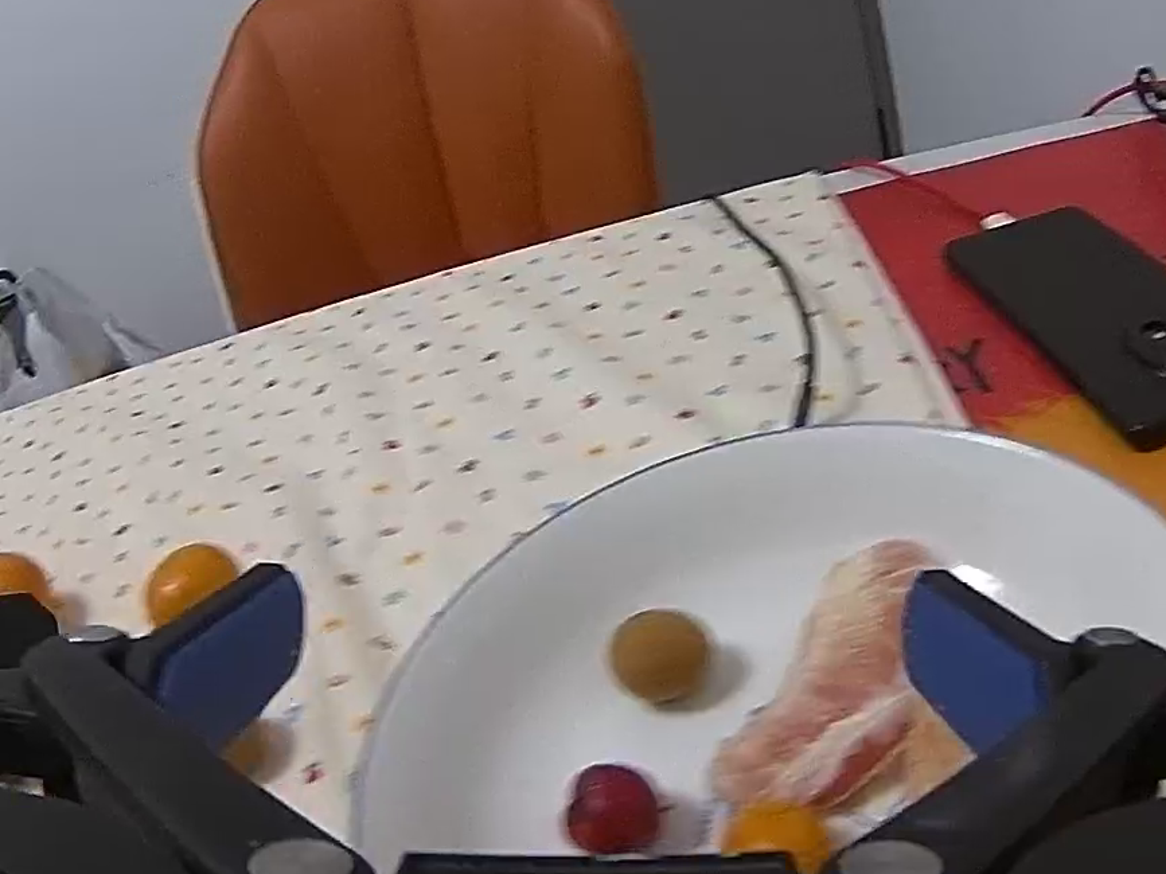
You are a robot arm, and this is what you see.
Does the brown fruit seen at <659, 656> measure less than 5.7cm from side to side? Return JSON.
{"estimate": true}
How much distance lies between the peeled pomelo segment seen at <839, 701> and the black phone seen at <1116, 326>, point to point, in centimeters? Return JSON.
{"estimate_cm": 20.7}
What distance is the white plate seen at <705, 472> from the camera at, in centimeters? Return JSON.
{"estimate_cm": 29.5}
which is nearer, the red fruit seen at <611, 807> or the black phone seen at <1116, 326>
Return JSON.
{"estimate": "red fruit"}
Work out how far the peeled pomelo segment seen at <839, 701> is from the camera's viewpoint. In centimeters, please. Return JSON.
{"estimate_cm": 22.3}
